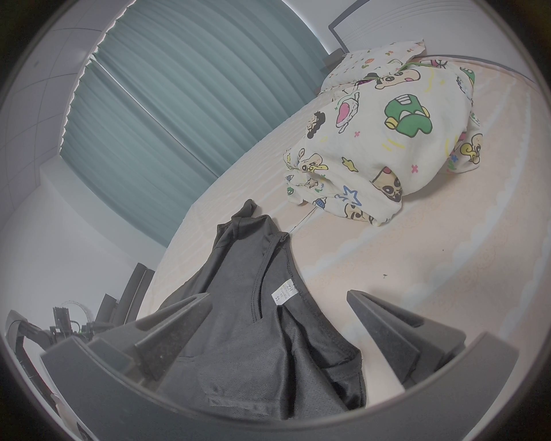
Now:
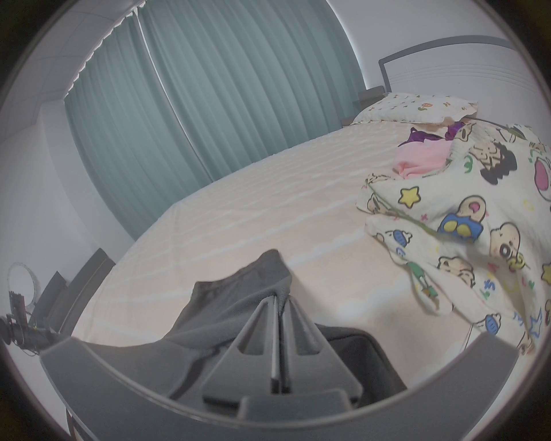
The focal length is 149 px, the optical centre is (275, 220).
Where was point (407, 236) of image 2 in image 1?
[291, 176]
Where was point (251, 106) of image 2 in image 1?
[230, 104]
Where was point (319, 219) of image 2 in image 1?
[269, 182]
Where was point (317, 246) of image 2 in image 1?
[265, 194]
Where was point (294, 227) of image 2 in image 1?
[259, 189]
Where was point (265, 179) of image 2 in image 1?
[251, 166]
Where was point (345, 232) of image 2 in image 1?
[277, 184]
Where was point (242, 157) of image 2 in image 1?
[236, 150]
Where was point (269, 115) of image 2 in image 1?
[248, 107]
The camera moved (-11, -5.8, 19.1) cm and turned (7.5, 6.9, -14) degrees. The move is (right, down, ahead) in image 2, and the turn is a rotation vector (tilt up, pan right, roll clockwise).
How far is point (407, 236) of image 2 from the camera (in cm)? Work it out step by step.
In image 1: (291, 176)
Lens distortion: too large to triangulate
Depth ≈ 11.0 cm
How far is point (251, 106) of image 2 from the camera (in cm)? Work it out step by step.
In image 1: (230, 104)
Lens distortion: too large to triangulate
Depth ≈ 106.0 cm
